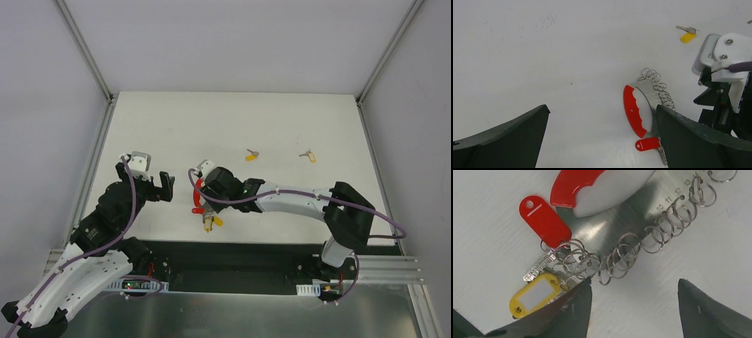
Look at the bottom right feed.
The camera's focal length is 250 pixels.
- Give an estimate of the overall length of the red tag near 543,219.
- 0.045 meters
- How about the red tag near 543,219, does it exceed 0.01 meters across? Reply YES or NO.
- YES
